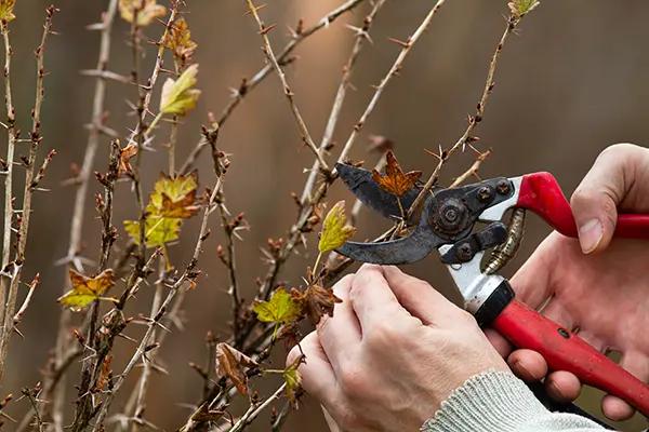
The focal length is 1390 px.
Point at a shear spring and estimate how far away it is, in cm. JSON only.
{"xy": [508, 243], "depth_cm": 86.1}
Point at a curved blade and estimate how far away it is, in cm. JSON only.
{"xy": [394, 248], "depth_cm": 82.7}
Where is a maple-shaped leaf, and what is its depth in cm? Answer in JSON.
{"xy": [87, 289], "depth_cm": 67.3}
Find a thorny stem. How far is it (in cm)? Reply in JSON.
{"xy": [472, 119], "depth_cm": 79.6}
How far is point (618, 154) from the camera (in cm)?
90.6
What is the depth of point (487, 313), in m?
0.850
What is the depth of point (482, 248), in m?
0.852
